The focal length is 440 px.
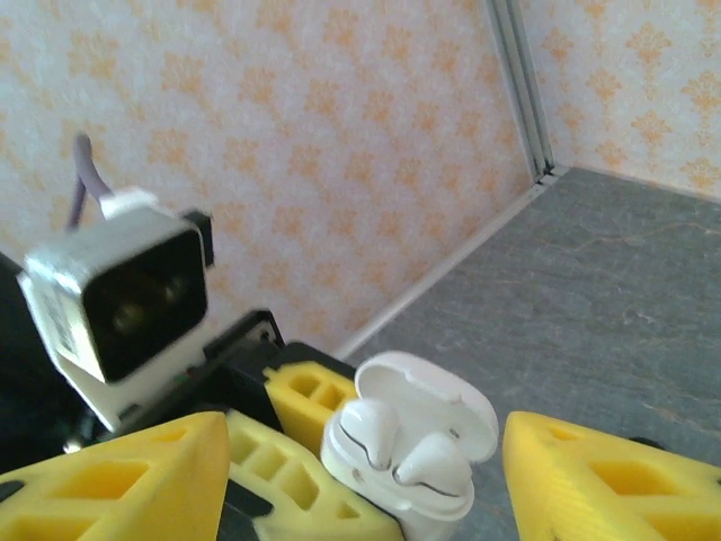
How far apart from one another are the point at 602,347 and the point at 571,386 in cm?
6.6

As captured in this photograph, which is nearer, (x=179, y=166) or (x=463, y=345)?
(x=179, y=166)

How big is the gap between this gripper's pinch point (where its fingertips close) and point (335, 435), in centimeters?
3.5

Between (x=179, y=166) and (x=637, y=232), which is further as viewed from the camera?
(x=637, y=232)

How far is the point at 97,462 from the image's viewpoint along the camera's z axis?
0.07 m

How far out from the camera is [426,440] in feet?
0.40

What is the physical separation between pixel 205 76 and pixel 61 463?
57.7 centimetres

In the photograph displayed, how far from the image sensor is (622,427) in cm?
47.5

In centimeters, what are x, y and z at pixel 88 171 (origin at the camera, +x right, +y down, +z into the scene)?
(-12.1, -4.1, 19.0)

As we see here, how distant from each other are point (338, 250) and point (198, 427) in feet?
2.20

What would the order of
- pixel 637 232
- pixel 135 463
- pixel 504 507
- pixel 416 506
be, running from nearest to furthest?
pixel 135 463 → pixel 416 506 → pixel 504 507 → pixel 637 232

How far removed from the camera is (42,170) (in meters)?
0.51

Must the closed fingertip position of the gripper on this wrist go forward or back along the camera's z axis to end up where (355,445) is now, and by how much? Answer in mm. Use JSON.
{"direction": "forward", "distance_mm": 29}

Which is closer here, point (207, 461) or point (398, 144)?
point (207, 461)

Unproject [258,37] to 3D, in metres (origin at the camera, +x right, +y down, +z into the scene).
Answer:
(-0.137, -0.295, 0.564)

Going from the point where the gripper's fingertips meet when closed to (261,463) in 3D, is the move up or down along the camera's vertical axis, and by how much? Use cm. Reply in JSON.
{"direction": "down", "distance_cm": 2.3}

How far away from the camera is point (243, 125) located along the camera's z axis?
59.9cm

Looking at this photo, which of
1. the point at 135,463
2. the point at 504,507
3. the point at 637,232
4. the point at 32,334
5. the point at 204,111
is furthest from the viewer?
the point at 637,232

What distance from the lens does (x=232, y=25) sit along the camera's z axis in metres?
0.55

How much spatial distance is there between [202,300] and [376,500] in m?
0.09

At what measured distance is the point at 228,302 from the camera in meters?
0.69

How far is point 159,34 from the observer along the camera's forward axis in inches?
20.22

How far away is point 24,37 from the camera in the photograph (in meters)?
0.46

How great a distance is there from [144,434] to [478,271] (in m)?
0.69

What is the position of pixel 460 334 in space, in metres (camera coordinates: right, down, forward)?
(0.143, 0.101, 0.661)

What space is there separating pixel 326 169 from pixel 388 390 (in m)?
0.58

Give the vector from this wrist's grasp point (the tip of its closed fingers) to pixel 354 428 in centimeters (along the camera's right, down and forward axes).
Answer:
(-0.3, 1.0, 2.9)
